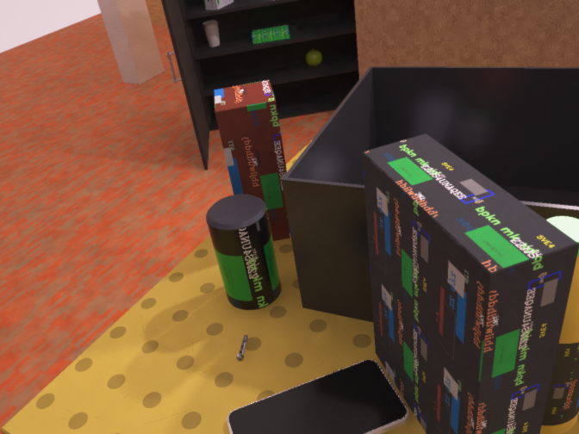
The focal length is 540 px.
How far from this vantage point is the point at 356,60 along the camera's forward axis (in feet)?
8.689

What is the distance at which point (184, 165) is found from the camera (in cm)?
240.4

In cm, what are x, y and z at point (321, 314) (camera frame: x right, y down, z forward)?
(3.6, 10.8, 59.8)

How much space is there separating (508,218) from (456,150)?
1.473ft

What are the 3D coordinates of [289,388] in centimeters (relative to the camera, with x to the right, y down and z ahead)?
(0.0, 16.4, 51.3)

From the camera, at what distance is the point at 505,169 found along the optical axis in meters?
0.738

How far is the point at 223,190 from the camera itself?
7.139 feet

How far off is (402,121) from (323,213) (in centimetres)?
29.9

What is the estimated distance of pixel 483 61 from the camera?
0.951m

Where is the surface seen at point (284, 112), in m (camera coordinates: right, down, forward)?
(-0.025, -0.526, 2.703)

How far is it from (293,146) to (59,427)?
6.485 feet

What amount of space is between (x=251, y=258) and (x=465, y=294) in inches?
11.46

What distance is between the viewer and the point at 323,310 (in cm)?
59.9

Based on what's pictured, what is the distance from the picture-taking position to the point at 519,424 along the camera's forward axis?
37.8 centimetres

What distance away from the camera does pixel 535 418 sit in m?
0.381

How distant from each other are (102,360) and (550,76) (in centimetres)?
61.3

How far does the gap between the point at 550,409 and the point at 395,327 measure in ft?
0.435

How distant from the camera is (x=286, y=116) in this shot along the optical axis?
2.671 metres
